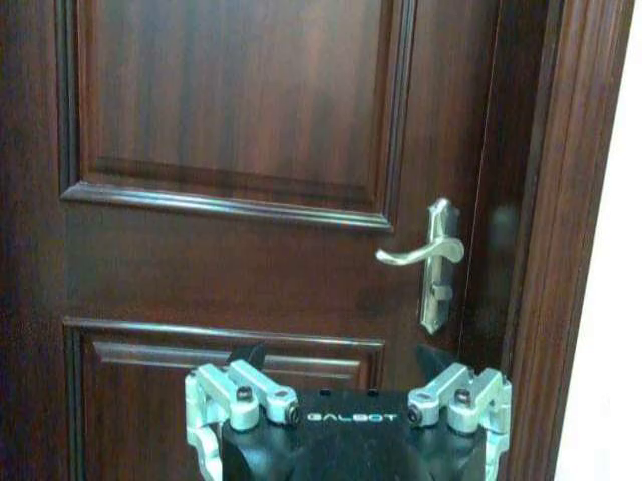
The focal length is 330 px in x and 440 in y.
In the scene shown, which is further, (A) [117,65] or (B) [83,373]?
(B) [83,373]

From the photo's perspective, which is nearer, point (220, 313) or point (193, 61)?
point (193, 61)

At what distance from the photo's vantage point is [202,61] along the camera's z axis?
36.1cm

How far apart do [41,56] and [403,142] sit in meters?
0.401

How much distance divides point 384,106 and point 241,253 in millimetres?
212

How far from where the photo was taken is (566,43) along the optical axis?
0.291m

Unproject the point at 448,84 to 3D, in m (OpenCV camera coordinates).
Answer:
(0.146, -0.141, 0.382)

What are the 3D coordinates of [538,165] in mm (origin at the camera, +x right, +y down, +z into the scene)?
(203, -57, 309)

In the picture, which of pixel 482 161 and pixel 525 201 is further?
pixel 482 161

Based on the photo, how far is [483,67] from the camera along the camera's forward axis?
382 mm

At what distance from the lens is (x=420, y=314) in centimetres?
40.7

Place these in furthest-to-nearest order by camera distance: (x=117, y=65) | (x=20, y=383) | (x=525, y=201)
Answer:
(x=20, y=383)
(x=117, y=65)
(x=525, y=201)

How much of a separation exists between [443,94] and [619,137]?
175mm

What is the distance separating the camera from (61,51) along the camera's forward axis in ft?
1.139

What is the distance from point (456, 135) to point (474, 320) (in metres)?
0.167

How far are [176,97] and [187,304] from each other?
0.179m

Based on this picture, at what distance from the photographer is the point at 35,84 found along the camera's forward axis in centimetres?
34.9

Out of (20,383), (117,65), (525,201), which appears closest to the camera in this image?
(525,201)

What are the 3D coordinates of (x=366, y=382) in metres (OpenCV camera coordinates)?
(0.054, 0.132, 0.420)

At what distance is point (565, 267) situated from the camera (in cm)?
30.8

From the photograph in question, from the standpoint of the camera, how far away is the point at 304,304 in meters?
0.401

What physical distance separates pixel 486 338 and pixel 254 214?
0.285 m

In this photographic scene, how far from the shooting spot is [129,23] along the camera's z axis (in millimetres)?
351
